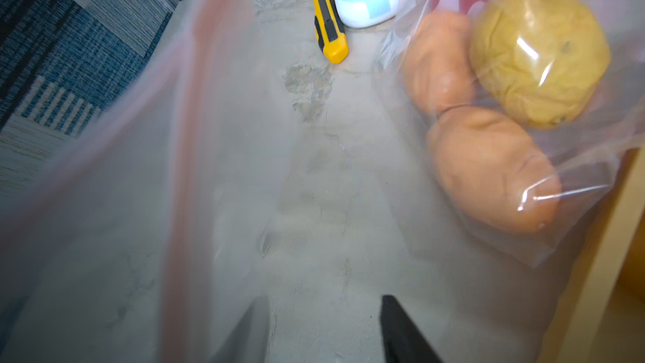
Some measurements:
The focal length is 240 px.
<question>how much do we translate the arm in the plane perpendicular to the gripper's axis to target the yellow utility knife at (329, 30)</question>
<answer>right by 0.003 m / up by 0.106 m</answer>
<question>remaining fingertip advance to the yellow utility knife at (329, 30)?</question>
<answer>around 0.285 m</answer>
